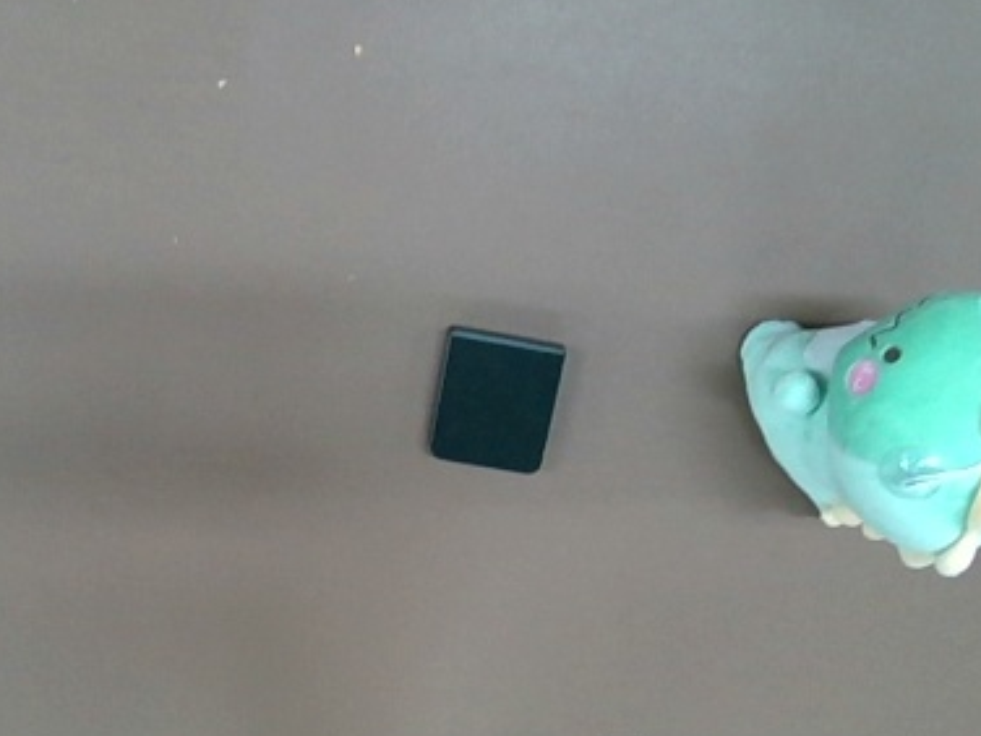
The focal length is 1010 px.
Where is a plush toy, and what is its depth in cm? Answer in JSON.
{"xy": [922, 418], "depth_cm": 45.3}
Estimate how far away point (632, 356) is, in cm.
62.7
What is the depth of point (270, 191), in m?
0.614
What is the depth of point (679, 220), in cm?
60.4
